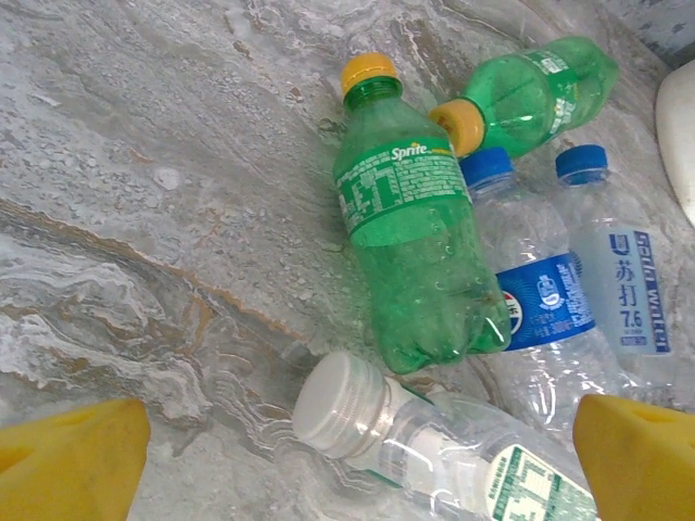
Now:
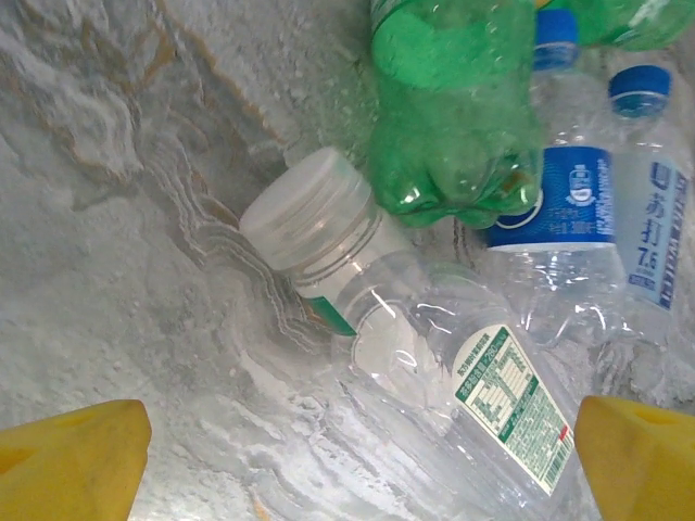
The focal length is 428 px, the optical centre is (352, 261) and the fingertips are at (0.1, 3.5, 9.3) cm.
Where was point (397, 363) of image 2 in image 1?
[440, 502]
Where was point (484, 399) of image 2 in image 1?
[518, 512]
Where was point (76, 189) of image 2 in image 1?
[172, 440]
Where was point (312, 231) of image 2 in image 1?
[349, 428]
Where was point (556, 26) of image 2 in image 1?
[491, 162]
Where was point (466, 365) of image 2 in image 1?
[494, 488]
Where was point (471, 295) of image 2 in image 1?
[483, 427]
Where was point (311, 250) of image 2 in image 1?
[352, 442]
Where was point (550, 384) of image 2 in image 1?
[572, 472]
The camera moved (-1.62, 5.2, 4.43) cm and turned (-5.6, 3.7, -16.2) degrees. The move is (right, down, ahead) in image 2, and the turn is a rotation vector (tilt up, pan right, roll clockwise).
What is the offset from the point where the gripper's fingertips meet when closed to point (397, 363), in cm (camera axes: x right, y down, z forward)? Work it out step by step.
In image 1: (440, 502)
Lens distortion: small
Without the rotation = (440, 502) rotated by (5.6, -3.7, 16.2) degrees = (347, 459)
Disparity in y = 459 - 363 = 96 px
Pixels from centre = 459 - 261 = 198 px
Depth = (focal length * move down - pixels from centre * move ahead) / disparity = (428 * 5.2 - 198 * 4.43) / 96 = (2225.6 - 877.14) / 96 = 1348.46 / 96 = 14.0 cm
Right of the camera = (x - centre x) * depth / focal length = (397 - 352) * 14.0 / 428 = 1.5 cm
Down from the camera = (y - centre y) * depth / focal length = (363 - 261) * 14.0 / 428 = 3.3 cm
From the fingertips = (right, down, depth) - fingertips = (1.5, 3.3, 14.0) - (0.1, 3.5, 9.3) = (1.4, -0.2, 4.7) cm
Would the fingertips close on that exact spot? no
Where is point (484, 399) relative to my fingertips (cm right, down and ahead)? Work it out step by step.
In image 1: (518, 512)
Lens distortion: small
Without the rotation = (518, 512) rotated by (5.6, -3.7, 16.2) degrees = (414, 485)
Disparity in y = 485 - 399 = 86 px
Pixels from centre = 485 - 261 = 224 px
Depth = (focal length * move down - pixels from centre * move ahead) / disparity = (428 * 5.2 - 224 * 4.43) / 86 = (2225.6 - 992.32) / 86 = 1233.28 / 86 = 14.3 cm
Right of the camera = (x - centre x) * depth / focal length = (484 - 352) * 14.3 / 428 = 4.4 cm
Down from the camera = (y - centre y) * depth / focal length = (399 - 261) * 14.3 / 428 = 4.6 cm
From the fingertips = (right, down, depth) - fingertips = (4.4, 4.6, 14.3) - (0.1, 3.5, 9.3) = (4.3, 1.1, 5.0) cm
Would the fingertips close on that exact spot? no
